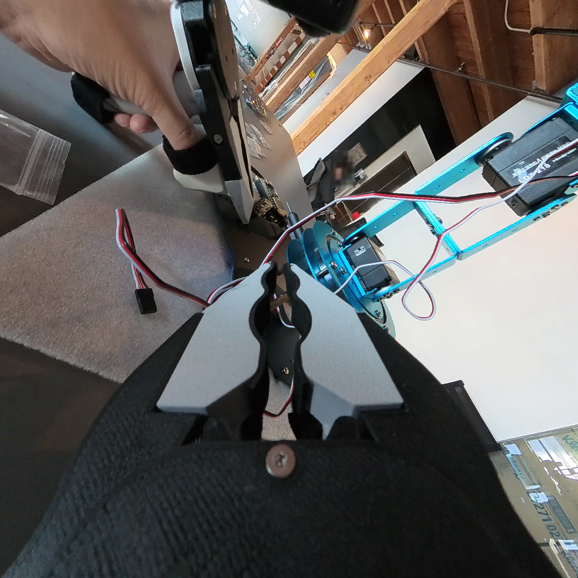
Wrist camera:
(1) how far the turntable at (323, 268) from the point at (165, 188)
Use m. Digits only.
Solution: 0.145
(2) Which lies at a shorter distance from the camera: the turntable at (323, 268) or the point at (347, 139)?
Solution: turntable at (323, 268)
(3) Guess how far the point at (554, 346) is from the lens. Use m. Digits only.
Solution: 1.697
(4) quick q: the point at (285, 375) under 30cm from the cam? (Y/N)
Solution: Y
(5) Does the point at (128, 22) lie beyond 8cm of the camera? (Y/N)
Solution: Y
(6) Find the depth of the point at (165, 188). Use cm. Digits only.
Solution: 20.4
